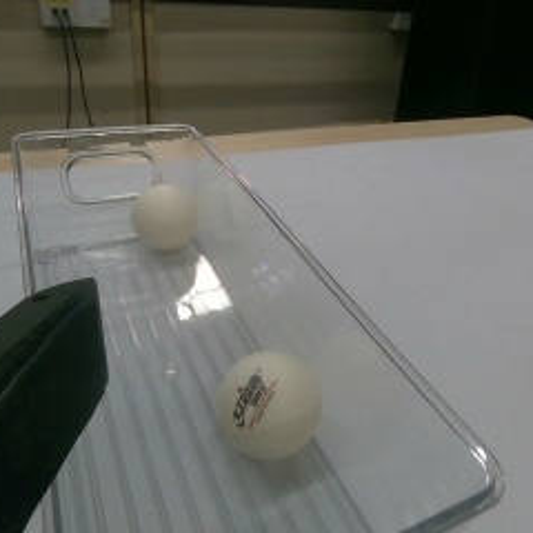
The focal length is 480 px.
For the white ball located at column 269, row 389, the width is 37 millimeters.
